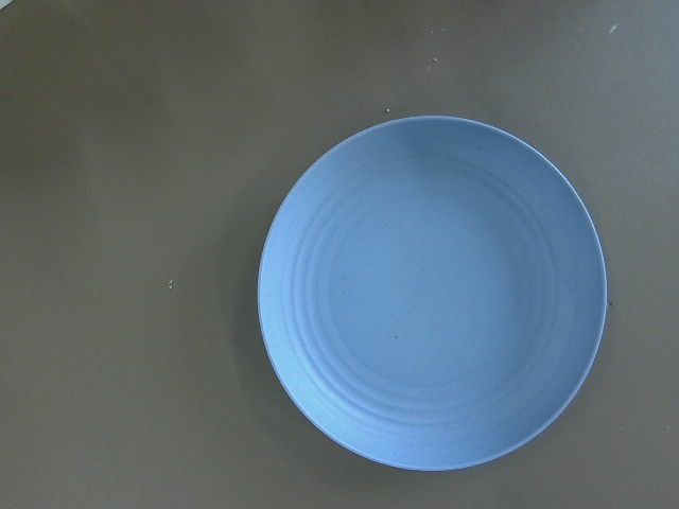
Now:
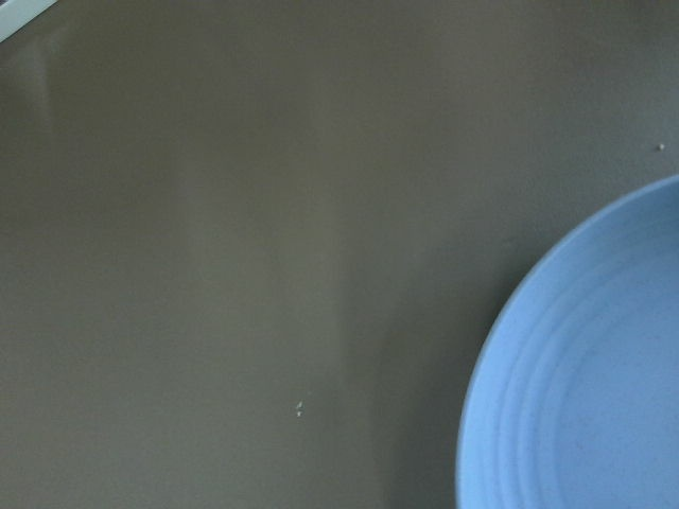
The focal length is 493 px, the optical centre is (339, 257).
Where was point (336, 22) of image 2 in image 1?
[182, 34]
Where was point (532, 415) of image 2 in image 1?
[313, 275]
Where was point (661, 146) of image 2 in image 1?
[387, 110]
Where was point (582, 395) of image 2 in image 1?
[344, 262]
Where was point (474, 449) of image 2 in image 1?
[277, 294]
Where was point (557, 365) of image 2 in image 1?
[328, 245]
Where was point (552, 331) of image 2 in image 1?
[322, 224]
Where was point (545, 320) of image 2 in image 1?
[317, 217]
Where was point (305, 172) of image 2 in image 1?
[167, 133]
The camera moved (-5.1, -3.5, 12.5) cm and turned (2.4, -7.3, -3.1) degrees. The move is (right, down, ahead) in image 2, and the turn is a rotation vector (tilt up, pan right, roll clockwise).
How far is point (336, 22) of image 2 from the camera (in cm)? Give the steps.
In image 1: (182, 34)
Lens distortion: small
With the camera's turn undone = (182, 34) rotated by (-2.4, 7.3, 3.1) degrees = (262, 59)
Shift in x = 262 − 336 = -74 px
Pixels from centre = 262 − 339 = -77 px
Depth = (focal length × move right − pixels from centre × move ahead) ÷ shift = (493 × (-5.1) − (-77) × 12.5) ÷ (-74) = (-2514.3 − (-962.5)) ÷ (-74) = -1551.8 ÷ (-74) = 21.0 cm
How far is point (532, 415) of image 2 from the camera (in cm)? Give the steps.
In image 1: (313, 275)
Lens distortion: small
With the camera's turn undone = (313, 275) rotated by (-2.4, 7.3, 3.1) degrees = (374, 296)
Shift in x = 374 − 532 = -158 px
Pixels from centre = 374 − 339 = 35 px
Depth = (focal length × move right − pixels from centre × move ahead) ÷ shift = (493 × (-5.1) − 35 × 12.5) ÷ (-158) = (-2514.3 − 437.5) ÷ (-158) = -2951.8 ÷ (-158) = 18.7 cm
